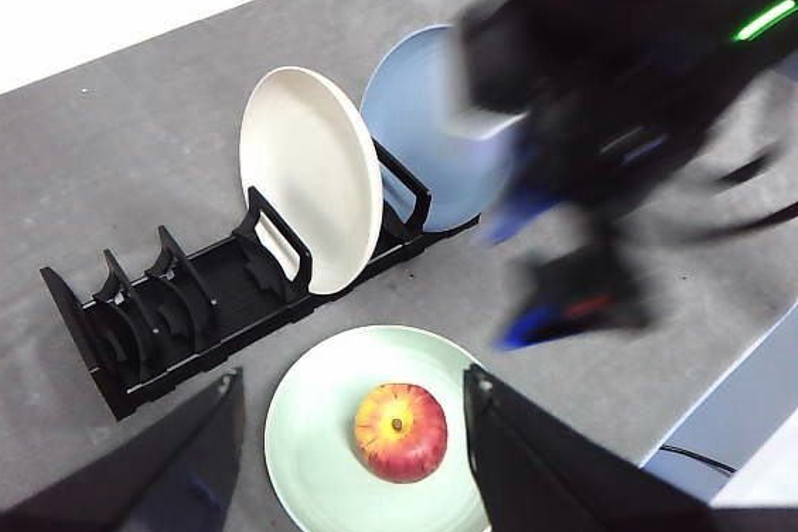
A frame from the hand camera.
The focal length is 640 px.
How far ahead of the fingertips, along the approach axis, is the apple located at (399, 420)? Answer in a sentence.
The axial distance from the jaws to the apple located at (399, 420) is 284mm.

What lateral and vertical jog brings the TCP onto the line toward the apple located at (399, 420)? Answer in a sentence.
Before approaching the apple located at (399, 420), the arm must first move 32mm right and 204mm down.

